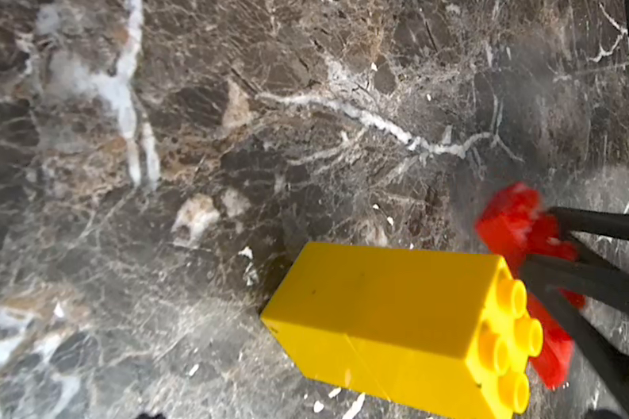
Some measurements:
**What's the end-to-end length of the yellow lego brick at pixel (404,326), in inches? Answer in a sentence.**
The longest visible dimension of the yellow lego brick at pixel (404,326) is 3.3 in.

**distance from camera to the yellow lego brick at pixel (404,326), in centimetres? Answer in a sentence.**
The depth of the yellow lego brick at pixel (404,326) is 14.5 cm.

